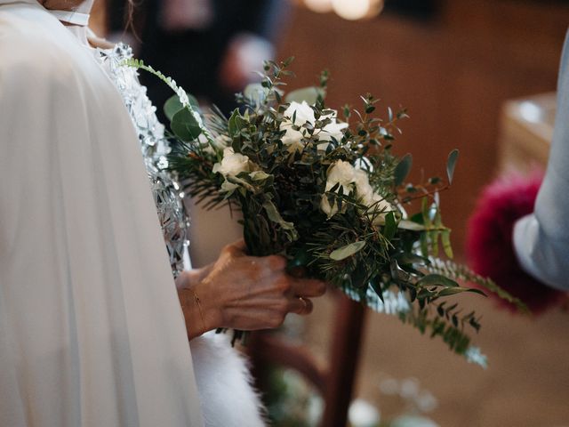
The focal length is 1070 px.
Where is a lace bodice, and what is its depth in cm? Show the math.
Location: (151, 152)
Edge pixels: (117, 45), (183, 268)
Size in pixels = √((183 − 117)² + (268 − 45)²) = 233 px
Physical size ≈ 23.8 cm
Distance from the camera = focal length × physical size ÷ size in pixels = 1070 × 23.8 ÷ 233 = 109.3 cm
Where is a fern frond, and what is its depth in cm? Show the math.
Location: (474, 278)
Edge pixels: (428, 259), (529, 310)
Size in pixels = √((529 − 428)² + (310 − 259)²) = 113 px
Physical size ≈ 12.3 cm
Distance from the camera = focal length × physical size ÷ size in pixels = 1070 × 12.3 ÷ 113 = 116.5 cm
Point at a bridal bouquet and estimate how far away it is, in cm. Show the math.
Location: (329, 198)
Edge pixels: (132, 62), (521, 305)
Size in pixels = √((521 − 132)² + (305 − 62)²) = 459 px
Physical size ≈ 46.2 cm
Distance from the camera = focal length × physical size ÷ size in pixels = 1070 × 46.2 ÷ 459 = 107.7 cm
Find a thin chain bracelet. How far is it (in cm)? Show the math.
Location: (198, 308)
Edge pixels: (191, 288), (206, 331)
Size in pixels = √((206 − 191)² + (331 − 288)²) = 46 px
Physical size ≈ 4.5 cm
Distance from the camera = focal length × physical size ÷ size in pixels = 1070 × 4.5 ÷ 46 = 104.7 cm
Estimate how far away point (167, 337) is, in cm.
97.9
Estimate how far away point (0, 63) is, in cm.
90.5
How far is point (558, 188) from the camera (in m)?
1.134
